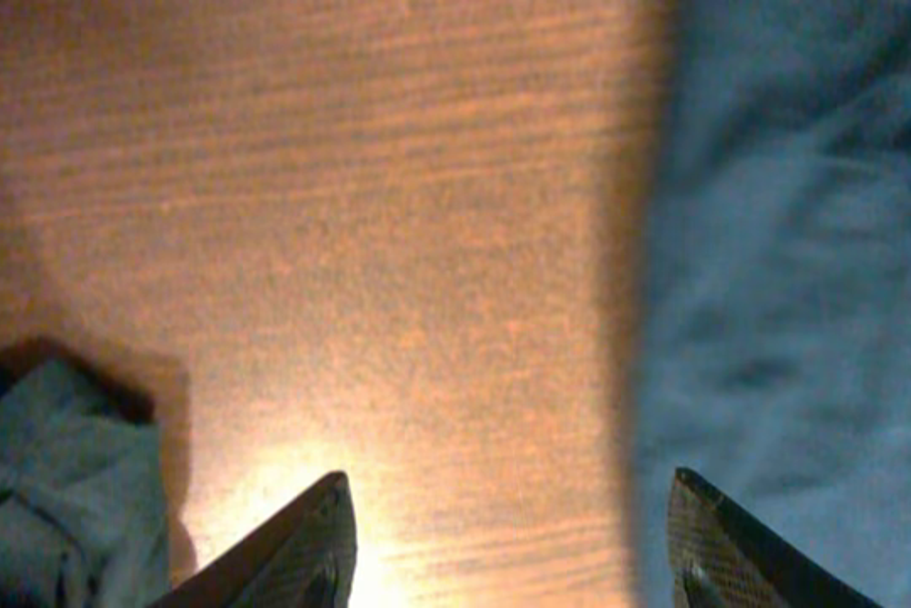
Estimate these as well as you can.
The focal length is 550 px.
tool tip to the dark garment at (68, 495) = 19.6 cm
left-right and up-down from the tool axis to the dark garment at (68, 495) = 16.3 cm to the left / 7.8 cm down
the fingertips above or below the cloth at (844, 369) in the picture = below
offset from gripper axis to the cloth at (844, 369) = 11.6 cm to the right / 3.2 cm down
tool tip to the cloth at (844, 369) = 15.1 cm
